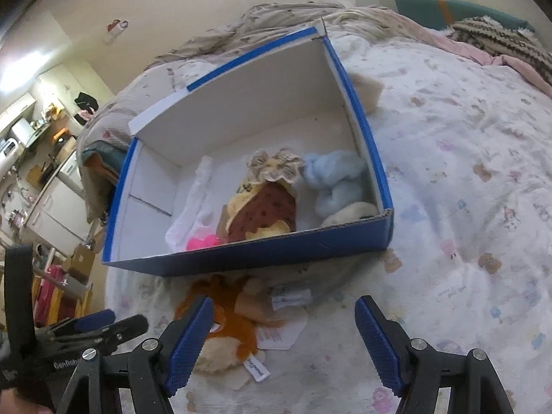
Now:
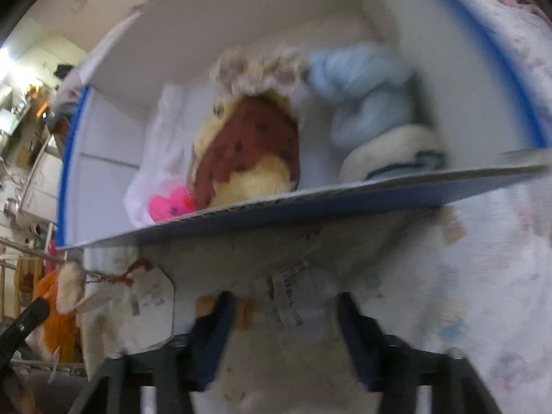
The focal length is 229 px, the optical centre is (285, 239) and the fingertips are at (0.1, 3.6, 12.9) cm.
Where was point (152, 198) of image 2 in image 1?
[190, 239]
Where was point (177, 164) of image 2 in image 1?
[208, 218]
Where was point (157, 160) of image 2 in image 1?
[194, 213]
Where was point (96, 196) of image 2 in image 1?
[139, 231]
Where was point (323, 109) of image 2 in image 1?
[311, 193]
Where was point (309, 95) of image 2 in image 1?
[303, 184]
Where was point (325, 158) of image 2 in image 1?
[311, 222]
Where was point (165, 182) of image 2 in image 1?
[200, 230]
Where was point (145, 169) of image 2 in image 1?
[183, 218]
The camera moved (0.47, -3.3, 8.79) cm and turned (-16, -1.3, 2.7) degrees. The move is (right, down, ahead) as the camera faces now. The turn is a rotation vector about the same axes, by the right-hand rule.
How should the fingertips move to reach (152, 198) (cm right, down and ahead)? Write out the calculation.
Match in image 1: (190, 239)
Lens distortion: too large to triangulate
Estimated depth ≈ 18.5 cm
Right of the camera ≈ -12.4 cm
Down from the camera ≈ -3.8 cm
From the fingertips = (right, down, depth) - fingertips = (-12.4, -3.8, 18.5) - (0.1, 3.6, 12.9) = (-12.5, -7.4, 5.6) cm
Between the fingers? no
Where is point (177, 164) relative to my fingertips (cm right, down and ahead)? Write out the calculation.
Match in image 1: (208, 218)
Lens distortion: too large to triangulate
Estimated depth ≈ 21.1 cm
Right of the camera ≈ -11.3 cm
Down from the camera ≈ -7.8 cm
From the fingertips = (right, down, depth) - fingertips = (-11.3, -7.8, 21.1) - (0.1, 3.6, 12.9) = (-11.4, -11.4, 8.2) cm
Between the fingers? no
